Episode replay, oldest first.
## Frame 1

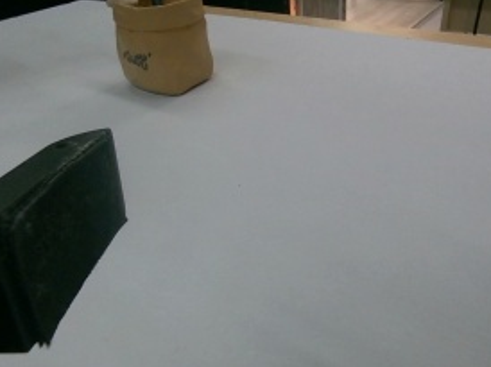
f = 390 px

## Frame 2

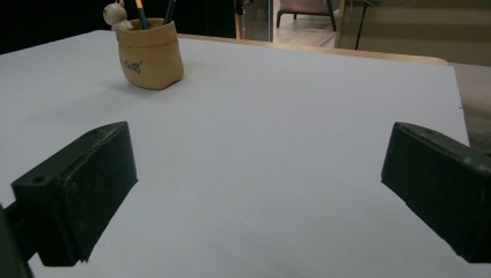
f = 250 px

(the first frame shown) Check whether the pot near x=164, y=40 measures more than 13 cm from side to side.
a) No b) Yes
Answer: a
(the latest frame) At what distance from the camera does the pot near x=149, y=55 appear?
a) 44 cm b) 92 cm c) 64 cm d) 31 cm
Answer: d
